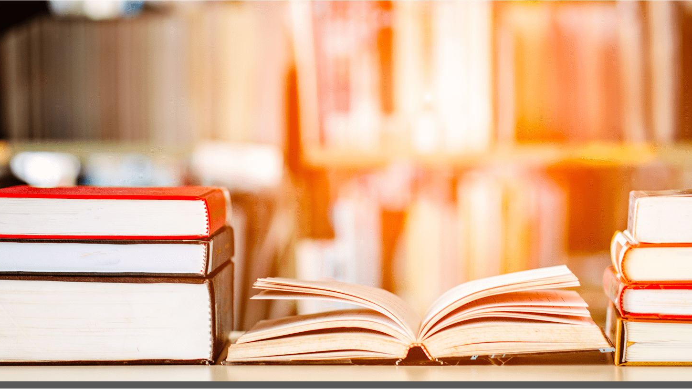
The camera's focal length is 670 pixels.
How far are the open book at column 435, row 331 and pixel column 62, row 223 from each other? 30.2 cm
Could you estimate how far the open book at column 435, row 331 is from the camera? 53.9 cm
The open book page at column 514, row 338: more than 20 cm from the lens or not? yep
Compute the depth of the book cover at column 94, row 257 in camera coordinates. 52.1 cm
